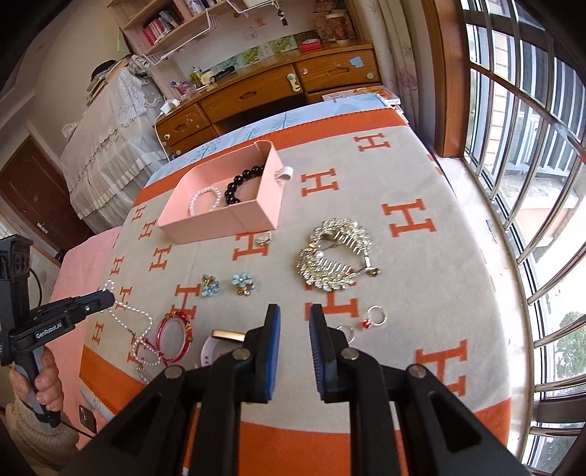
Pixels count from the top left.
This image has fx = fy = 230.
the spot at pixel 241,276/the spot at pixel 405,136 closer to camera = spot at pixel 241,276
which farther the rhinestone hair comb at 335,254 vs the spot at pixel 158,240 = spot at pixel 158,240
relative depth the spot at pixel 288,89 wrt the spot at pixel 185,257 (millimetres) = 505
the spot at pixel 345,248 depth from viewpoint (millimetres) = 212
